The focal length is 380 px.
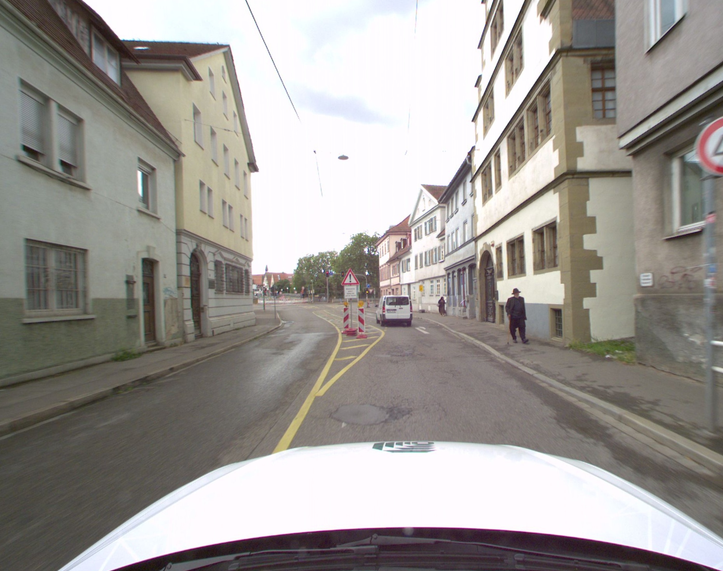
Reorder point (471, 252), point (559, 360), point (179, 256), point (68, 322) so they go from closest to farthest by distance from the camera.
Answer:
point (559, 360) < point (68, 322) < point (179, 256) < point (471, 252)

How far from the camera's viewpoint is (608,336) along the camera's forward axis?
944cm

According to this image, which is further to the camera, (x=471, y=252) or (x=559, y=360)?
(x=471, y=252)

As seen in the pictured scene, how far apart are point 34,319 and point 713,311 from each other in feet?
40.6

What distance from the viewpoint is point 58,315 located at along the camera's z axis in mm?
9228

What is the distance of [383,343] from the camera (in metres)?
13.7

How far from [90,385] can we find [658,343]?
34.7 ft

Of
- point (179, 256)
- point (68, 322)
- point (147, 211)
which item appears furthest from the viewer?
point (179, 256)

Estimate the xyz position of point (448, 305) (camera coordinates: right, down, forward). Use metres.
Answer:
(7.22, 1.68, 30.19)

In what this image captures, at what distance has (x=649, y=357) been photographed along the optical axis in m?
6.44

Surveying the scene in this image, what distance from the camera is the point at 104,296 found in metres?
10.7

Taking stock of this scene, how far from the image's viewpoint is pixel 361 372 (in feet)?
26.5

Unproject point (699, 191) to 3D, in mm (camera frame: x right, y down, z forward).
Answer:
(5129, -1414, 5247)

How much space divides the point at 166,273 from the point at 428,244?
28.5 m

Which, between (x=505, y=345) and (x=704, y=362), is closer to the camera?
(x=704, y=362)

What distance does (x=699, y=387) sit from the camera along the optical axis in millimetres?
5028

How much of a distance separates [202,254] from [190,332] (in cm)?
397

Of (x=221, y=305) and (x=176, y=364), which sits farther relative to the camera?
(x=221, y=305)

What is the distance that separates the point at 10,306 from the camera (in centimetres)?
793

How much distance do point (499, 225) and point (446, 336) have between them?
17.4 feet

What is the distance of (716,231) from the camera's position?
4996 mm

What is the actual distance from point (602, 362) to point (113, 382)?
1004cm

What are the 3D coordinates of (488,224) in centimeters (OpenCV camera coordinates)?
(625, -290, 1780)
